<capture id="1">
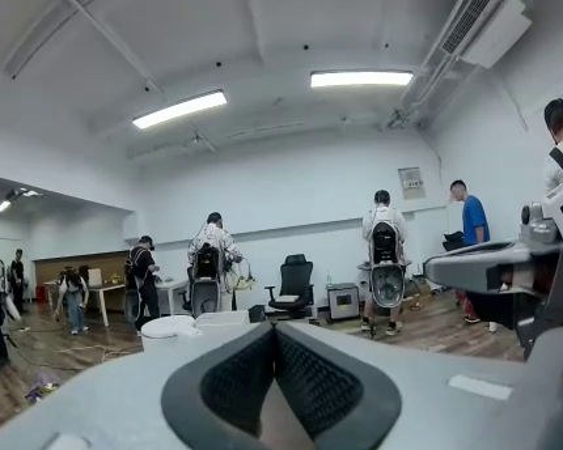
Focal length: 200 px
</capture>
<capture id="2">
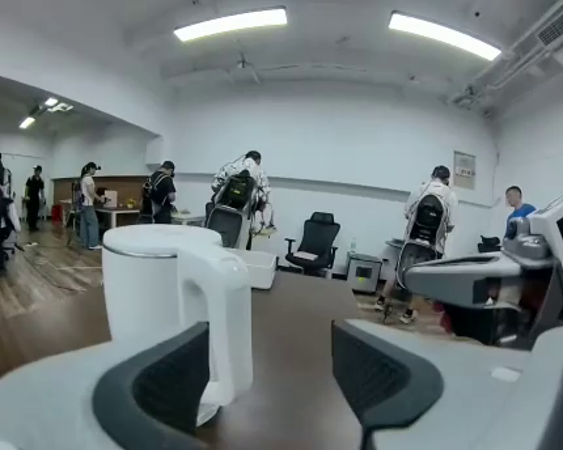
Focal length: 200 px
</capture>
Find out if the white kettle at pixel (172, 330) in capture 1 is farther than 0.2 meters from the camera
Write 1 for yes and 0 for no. 1
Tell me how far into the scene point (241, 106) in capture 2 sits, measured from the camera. 2.81 meters
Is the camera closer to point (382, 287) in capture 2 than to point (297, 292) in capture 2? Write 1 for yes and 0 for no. 0
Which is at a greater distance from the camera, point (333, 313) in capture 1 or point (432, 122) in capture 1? point (432, 122) in capture 1
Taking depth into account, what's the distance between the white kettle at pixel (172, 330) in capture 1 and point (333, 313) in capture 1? 2.58 meters
